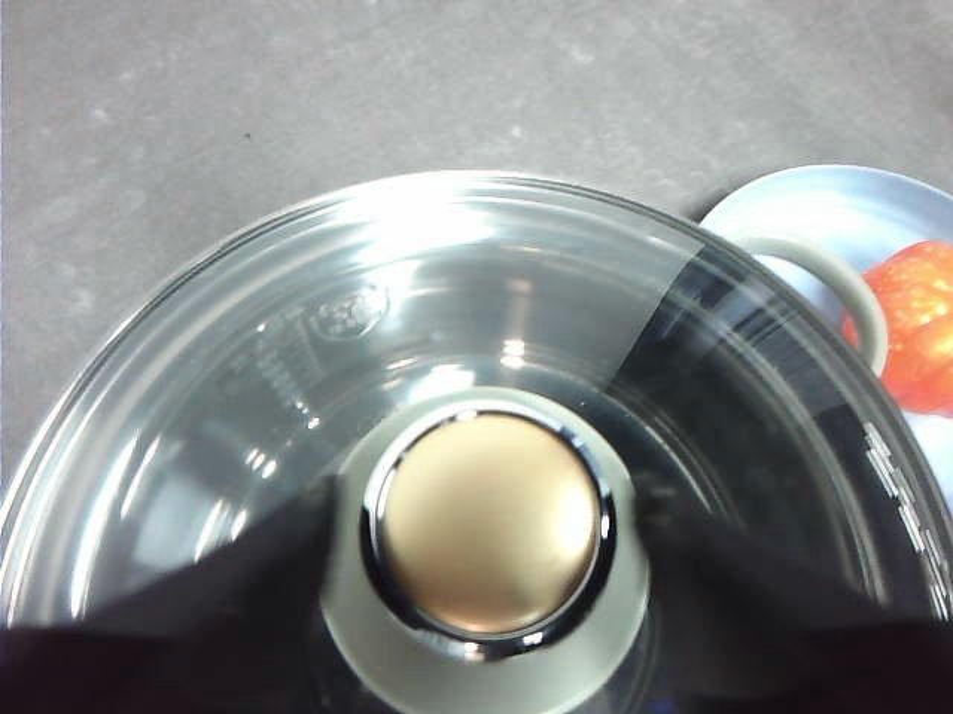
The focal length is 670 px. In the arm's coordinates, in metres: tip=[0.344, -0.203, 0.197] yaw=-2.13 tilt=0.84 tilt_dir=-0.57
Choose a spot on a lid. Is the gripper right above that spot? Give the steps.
Lid: pixel (504, 353)
Going straight down, the gripper lands at: (487, 494)
Error right in the picture ≈ 0.007 m
Error up in the picture ≈ 0.076 m
Picture right, in the arm's axes = (cos(yaw), sin(yaw)) = (cos(-2.13), sin(-2.13)) = (-0.531, -0.848)
Picture up, in the arm's axes = (-sin(yaw), cos(yaw)) = (0.848, -0.531)
Move = error right × picture right + error up × picture up = 0.007 × (-0.531, -0.848) + 0.076 × (0.848, -0.531) = (0.061, -0.046) m
Target = tip + move = (0.344, -0.203) + (0.061, -0.046) = (0.405, -0.249) m
Distance to move = √(0.061² + (-0.046)²) = 0.076 m
Lined up (within 0.02 m)? 0.076 ≥ 0.02, so no
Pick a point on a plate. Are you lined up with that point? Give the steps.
Plate: pixel (865, 211)
Going straight down, the gripper lands at: (487, 494)
Error right in the picture ≈ 0.206 m
Error up in the picture ≈ 0.204 m
Picture right, in the arm's axes = (cos(yaw), sin(yaw)) = (cos(-2.13), sin(-2.13)) = (-0.531, -0.848)
Picture up, in the arm's axes = (-sin(yaw), cos(yaw)) = (0.848, -0.531)
Move = error right × picture right + error up × picture up = 0.206 × (-0.531, -0.848) + 0.204 × (0.848, -0.531) = (0.064, -0.283) m
Target = tip + move = (0.344, -0.203) + (0.064, -0.283) = (0.408, -0.486) m
Distance to move = √(0.064² + (-0.283)²) = 0.290 m
Lined up (within 0.02 m)? 0.290 ≥ 0.02, so no
